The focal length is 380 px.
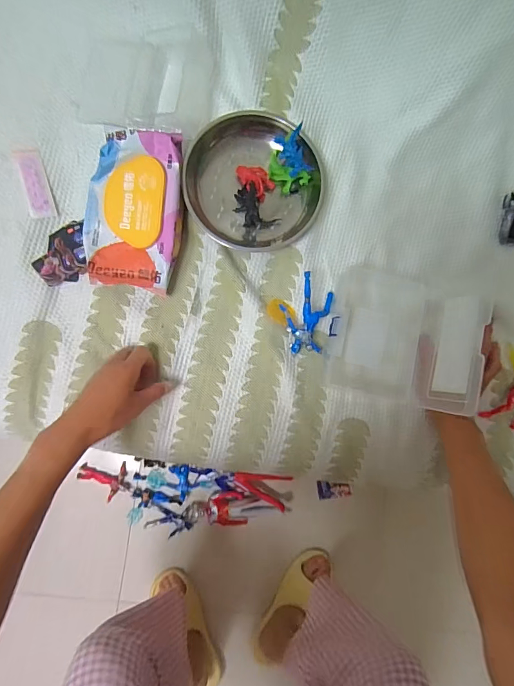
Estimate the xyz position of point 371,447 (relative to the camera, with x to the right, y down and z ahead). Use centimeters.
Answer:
(16.2, 14.7, 53.7)

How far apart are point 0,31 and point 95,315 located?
39.8cm

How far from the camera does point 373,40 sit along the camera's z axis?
49.0 centimetres

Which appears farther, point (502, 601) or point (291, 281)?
point (291, 281)

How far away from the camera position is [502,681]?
294 mm

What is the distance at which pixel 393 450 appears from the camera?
534mm

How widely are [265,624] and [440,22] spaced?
3.713 feet

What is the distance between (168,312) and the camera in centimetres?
51.2

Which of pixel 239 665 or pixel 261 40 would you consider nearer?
pixel 261 40

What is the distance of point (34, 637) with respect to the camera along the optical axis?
30.29 inches

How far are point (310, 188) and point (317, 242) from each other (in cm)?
7.2

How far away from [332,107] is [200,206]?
9.34 inches

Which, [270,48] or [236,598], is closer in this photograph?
[270,48]

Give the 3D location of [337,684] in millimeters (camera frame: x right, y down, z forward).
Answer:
(112, 476, 530)

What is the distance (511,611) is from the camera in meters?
0.319

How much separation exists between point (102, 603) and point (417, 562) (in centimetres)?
70.6

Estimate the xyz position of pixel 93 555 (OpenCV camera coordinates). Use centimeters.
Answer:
(-36.2, 46.9, 83.9)

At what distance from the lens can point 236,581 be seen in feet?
3.033

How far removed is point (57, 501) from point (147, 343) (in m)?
0.556

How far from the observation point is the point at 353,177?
0.547 metres

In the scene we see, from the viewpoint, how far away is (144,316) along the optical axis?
19.93 inches

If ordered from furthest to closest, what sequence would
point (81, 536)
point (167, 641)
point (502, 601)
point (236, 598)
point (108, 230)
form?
point (236, 598) → point (81, 536) → point (167, 641) → point (108, 230) → point (502, 601)

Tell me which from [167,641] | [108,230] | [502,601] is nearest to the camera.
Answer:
[502,601]
